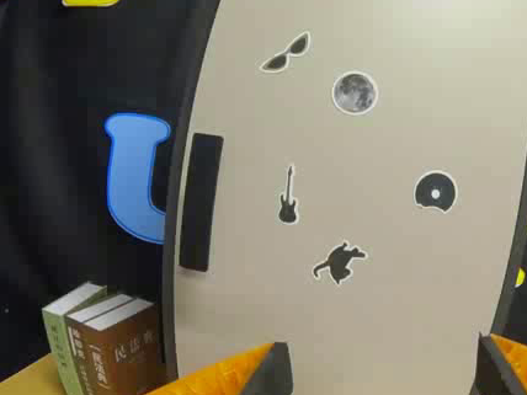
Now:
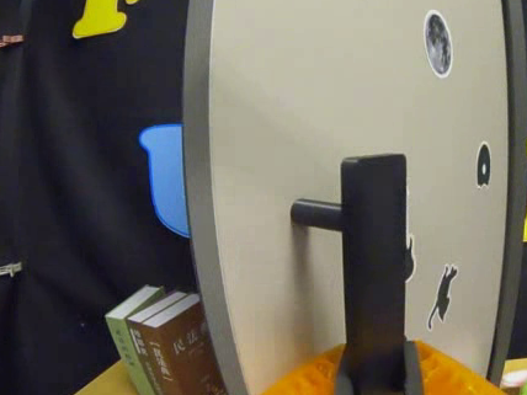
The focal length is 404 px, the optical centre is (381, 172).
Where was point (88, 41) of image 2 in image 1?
[75, 10]
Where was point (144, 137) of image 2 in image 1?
[110, 123]
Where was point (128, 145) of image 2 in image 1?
[93, 129]
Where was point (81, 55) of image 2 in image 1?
[64, 24]
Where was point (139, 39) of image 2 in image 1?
[128, 19]
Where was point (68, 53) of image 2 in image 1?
[52, 19]
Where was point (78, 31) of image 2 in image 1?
out of view
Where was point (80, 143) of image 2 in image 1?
[50, 109]
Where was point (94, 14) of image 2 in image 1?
out of view
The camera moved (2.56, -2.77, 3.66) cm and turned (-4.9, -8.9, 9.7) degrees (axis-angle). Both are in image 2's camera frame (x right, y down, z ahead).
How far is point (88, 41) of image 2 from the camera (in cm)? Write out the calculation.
Same point in image 1: (75, 10)
Lens distortion: too large to triangulate
Depth by eye ≈ 66.0 cm
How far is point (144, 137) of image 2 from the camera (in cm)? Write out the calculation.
Same point in image 1: (110, 123)
Lens distortion: too large to triangulate
Depth by eye ≈ 69.4 cm
